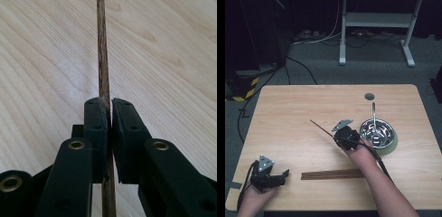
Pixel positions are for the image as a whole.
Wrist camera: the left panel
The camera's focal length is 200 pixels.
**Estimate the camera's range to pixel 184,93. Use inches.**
7 in.

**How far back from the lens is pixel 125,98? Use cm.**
17 cm.

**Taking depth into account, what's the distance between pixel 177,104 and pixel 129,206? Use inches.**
4 in.

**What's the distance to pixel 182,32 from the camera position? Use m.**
0.21 m.

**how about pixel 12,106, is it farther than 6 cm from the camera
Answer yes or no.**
Yes.

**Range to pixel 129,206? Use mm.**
137 mm.

